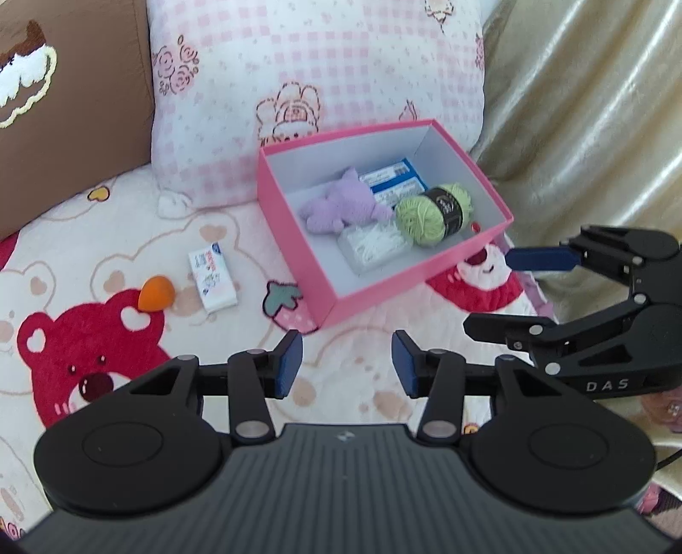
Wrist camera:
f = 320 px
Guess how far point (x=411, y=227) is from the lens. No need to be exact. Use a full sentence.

The range from the camera to point (x=411, y=227) is 17 inches.

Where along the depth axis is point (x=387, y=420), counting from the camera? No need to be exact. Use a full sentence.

From the lens, point (x=387, y=420) is about 13 inches away.

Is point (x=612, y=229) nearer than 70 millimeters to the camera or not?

no

